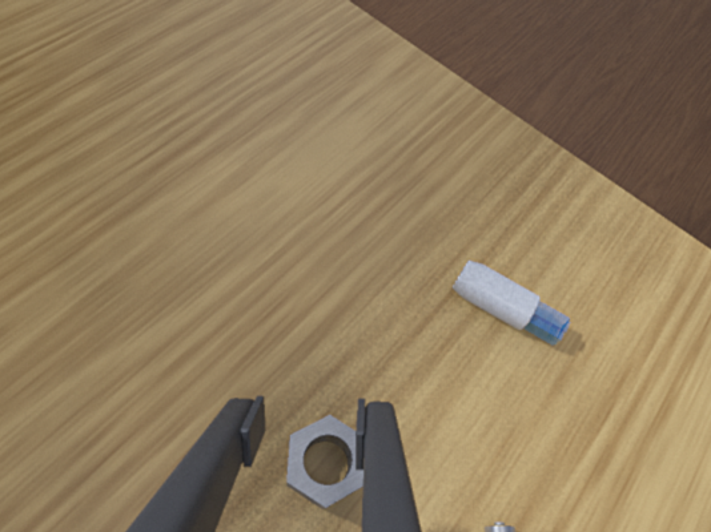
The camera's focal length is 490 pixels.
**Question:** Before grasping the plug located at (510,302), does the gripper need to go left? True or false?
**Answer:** false

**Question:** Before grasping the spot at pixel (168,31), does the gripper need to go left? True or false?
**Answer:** true

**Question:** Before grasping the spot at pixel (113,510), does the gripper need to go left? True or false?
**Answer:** true

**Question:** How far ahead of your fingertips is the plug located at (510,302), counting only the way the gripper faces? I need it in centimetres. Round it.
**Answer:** 9 cm

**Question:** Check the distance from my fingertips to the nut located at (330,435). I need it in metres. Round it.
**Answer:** 0.05 m

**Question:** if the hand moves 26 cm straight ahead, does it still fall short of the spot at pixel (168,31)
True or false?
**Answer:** false

